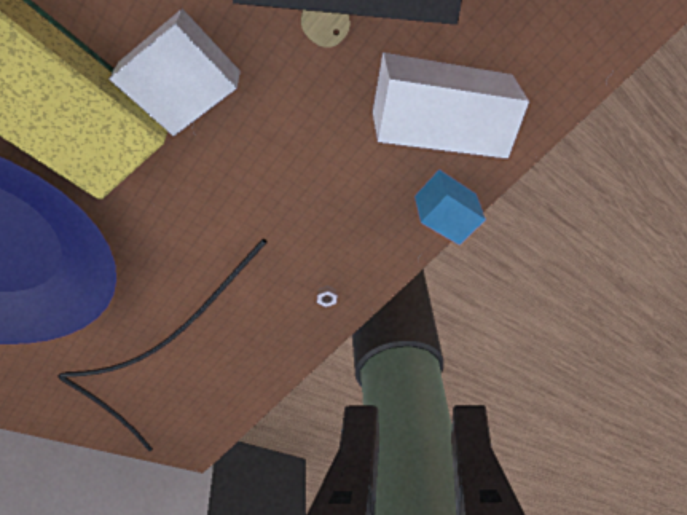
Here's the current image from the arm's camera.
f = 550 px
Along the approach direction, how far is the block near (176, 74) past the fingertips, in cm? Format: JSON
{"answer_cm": 23.2}

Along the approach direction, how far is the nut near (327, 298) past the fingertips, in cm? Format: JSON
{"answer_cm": 29.6}

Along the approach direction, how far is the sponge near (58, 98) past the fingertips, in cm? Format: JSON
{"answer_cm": 21.6}

